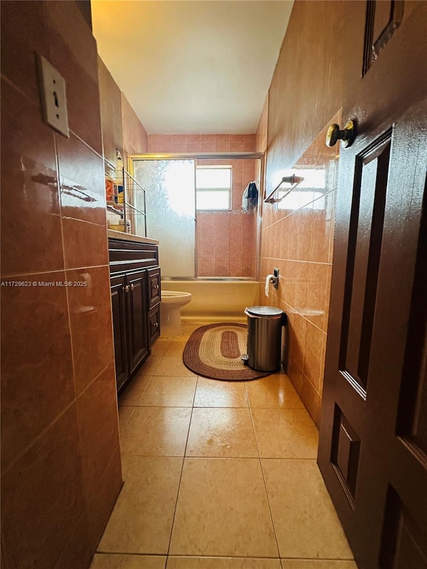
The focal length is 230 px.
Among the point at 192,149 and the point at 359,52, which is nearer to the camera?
the point at 359,52

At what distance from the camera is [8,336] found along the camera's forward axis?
40 cm

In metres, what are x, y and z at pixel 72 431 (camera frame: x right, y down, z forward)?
(-0.36, 0.37, 0.58)

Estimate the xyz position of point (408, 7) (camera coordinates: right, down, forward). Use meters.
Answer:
(0.44, -0.62, 0.51)

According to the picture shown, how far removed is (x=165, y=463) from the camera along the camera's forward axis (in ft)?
3.29

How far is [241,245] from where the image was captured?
3.72 meters

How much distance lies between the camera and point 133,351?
142 centimetres

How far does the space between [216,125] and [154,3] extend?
1.66m

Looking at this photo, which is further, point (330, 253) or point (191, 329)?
point (191, 329)

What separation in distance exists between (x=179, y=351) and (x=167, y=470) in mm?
1181

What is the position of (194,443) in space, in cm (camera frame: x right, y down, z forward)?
(-9, 77, 110)

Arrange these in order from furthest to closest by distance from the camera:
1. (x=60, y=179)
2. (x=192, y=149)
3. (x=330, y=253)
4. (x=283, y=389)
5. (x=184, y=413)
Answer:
(x=192, y=149) > (x=283, y=389) > (x=184, y=413) > (x=330, y=253) > (x=60, y=179)

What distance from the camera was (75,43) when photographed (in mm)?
584

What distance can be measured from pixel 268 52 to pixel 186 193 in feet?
5.09

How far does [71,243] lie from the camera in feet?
1.90

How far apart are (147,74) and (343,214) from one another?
260 cm

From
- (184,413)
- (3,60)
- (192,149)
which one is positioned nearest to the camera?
(3,60)

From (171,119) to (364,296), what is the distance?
3.42m

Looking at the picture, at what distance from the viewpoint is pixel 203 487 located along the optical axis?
2.94ft

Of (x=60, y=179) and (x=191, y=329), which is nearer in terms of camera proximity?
(x=60, y=179)

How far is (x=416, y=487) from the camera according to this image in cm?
45

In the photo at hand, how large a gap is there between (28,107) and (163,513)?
122cm

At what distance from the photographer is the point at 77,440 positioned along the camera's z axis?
0.60 meters
